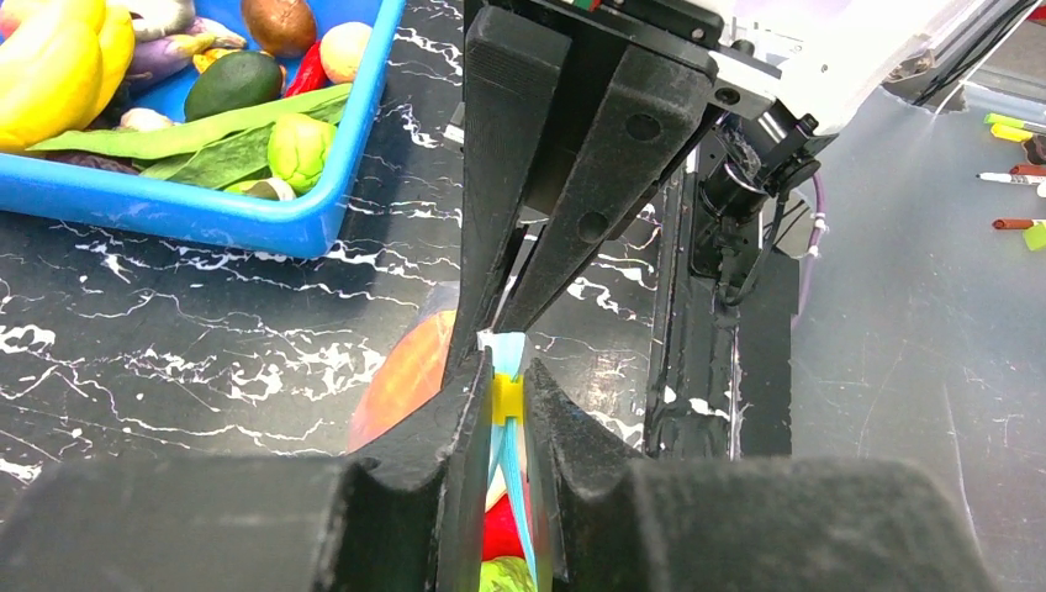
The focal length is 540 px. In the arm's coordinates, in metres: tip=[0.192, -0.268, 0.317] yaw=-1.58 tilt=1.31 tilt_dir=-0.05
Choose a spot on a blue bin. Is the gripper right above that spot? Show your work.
Blue bin: pixel (52, 190)
Spot straight below the gripper: (455, 485)
Offset right in the image ≈ -0.306 m
Offset up in the image ≈ 0.185 m
Image right, in the arm's axes = (cos(yaw), sin(yaw)) = (cos(-1.58), sin(-1.58)) = (-0.009, -1.000)
Image up, in the arm's axes = (-sin(yaw), cos(yaw)) = (1.000, -0.009)
Move = offset right × image right + offset up × image up = -0.306 × (-0.009, -1.000) + 0.185 × (1.000, -0.009) = (0.188, 0.304) m
Goal = tip + move = (0.192, -0.268) + (0.188, 0.304) = (0.380, 0.036) m
Distance to move = √(0.188² + 0.304²) = 0.357 m
Lined up (within 0.02 m)? 0.357 ≥ 0.02, so no
